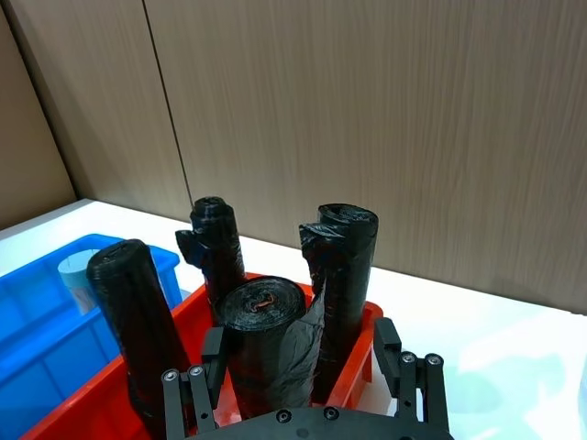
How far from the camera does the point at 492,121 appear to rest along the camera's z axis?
1.139ft

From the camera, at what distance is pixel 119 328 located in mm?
244

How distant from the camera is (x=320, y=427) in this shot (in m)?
0.107

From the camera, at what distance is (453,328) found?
37.6 centimetres

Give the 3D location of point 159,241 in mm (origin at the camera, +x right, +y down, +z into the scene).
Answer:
(-233, 37, 631)

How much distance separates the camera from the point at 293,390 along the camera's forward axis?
0.194 meters

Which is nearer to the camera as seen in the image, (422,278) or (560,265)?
(560,265)

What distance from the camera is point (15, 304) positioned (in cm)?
42.5

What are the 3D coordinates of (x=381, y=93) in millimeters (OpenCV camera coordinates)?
(97, -139, 394)

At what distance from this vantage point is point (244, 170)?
0.553m

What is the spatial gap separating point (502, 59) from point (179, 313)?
0.372 metres

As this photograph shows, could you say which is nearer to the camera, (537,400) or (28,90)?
(537,400)

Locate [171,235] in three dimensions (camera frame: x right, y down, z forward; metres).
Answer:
(-0.216, 0.027, 0.649)

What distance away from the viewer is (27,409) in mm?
298

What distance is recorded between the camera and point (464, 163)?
0.377m

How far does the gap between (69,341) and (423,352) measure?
1.084ft

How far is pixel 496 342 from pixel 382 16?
345 millimetres

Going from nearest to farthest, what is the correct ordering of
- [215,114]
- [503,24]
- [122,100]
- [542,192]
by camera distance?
[503,24] → [542,192] → [215,114] → [122,100]

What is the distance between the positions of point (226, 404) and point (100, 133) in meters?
0.621

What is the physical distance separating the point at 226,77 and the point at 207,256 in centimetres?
29.6

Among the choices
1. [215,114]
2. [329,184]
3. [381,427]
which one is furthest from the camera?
[215,114]

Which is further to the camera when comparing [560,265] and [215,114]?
[215,114]

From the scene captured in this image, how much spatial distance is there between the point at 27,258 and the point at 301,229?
592mm
